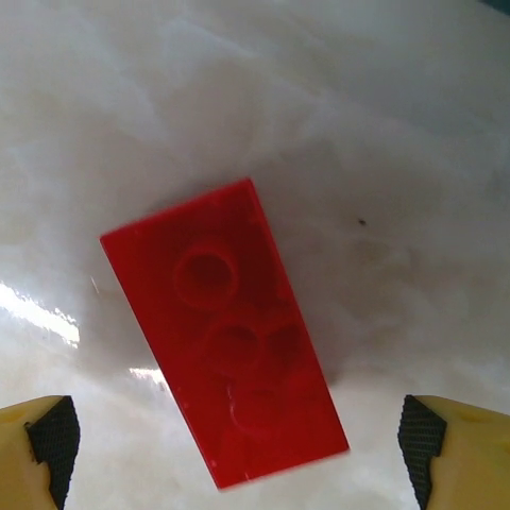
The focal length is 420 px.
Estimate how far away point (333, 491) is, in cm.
12.2
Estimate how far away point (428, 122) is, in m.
0.096
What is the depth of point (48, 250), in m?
0.106
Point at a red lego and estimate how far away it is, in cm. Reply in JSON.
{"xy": [225, 335], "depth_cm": 8.7}
